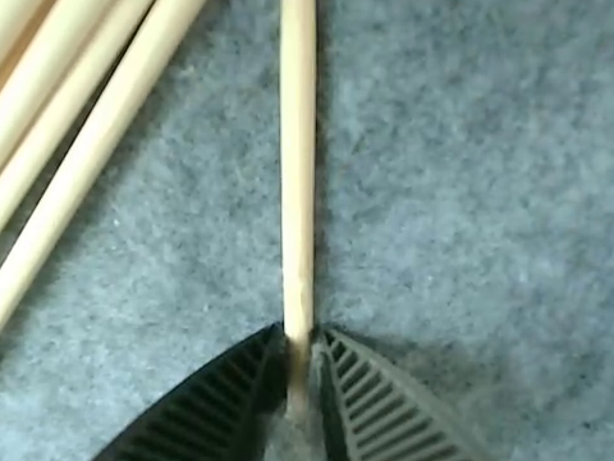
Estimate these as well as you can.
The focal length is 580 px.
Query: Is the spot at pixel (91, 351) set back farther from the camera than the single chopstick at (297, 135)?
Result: yes
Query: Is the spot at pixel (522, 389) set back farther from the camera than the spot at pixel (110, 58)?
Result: yes
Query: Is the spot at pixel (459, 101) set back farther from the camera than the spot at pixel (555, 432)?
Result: no
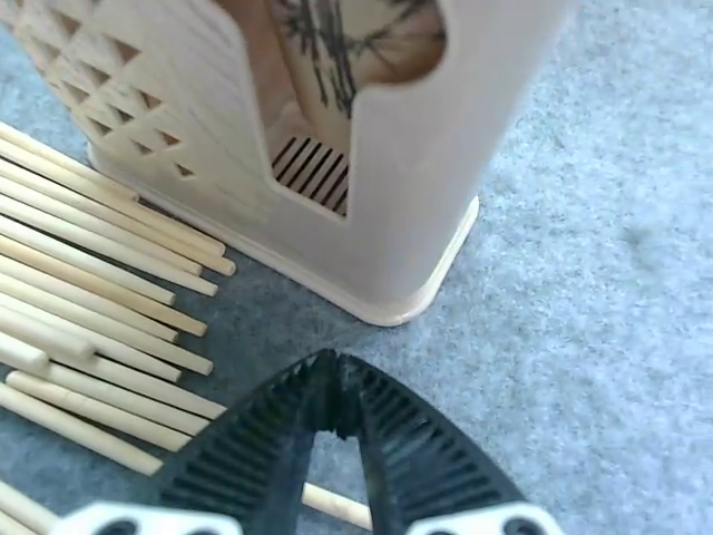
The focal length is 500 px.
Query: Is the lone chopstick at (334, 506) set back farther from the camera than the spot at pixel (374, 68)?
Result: yes
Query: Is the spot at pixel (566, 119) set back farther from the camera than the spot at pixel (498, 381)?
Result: yes
